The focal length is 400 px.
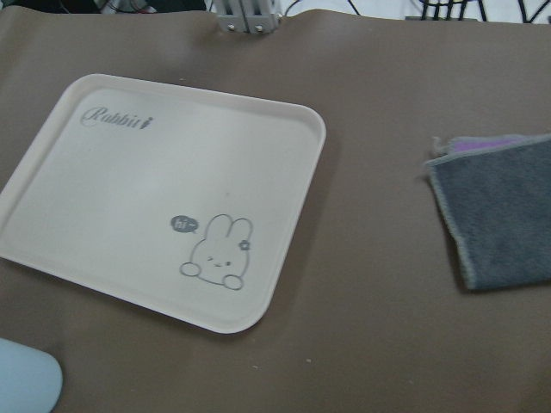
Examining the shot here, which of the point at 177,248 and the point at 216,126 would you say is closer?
the point at 177,248

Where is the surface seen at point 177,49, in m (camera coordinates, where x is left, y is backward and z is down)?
(0.115, -0.465, -0.182)

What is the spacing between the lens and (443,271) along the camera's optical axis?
313 mm

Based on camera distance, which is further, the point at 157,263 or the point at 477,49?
the point at 477,49

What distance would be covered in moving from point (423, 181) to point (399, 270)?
0.083m

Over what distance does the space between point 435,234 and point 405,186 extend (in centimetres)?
4.9

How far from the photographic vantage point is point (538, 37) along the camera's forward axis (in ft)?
1.261

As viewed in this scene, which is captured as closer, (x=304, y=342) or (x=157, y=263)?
(x=304, y=342)

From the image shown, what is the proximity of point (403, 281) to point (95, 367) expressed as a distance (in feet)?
0.862

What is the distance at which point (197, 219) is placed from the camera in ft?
1.212

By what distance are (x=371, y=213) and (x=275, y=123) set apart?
13.3 centimetres

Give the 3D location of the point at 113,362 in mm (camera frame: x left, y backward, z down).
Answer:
(136, -331, 131)

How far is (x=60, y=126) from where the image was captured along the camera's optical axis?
1.468ft

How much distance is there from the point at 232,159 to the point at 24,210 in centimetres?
22.4

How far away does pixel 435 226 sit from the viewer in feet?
1.077

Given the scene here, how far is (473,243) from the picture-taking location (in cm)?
30.6

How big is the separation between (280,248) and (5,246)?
0.278 m

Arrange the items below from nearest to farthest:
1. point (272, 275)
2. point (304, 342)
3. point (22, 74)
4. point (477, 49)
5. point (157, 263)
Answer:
1. point (304, 342)
2. point (272, 275)
3. point (157, 263)
4. point (477, 49)
5. point (22, 74)

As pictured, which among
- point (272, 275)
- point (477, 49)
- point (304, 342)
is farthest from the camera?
point (477, 49)

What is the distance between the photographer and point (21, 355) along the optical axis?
0.294 m

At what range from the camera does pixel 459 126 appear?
0.361 m

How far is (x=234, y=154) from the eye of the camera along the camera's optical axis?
391 millimetres

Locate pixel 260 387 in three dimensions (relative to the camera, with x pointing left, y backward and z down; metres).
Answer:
(0.012, -0.303, 0.139)
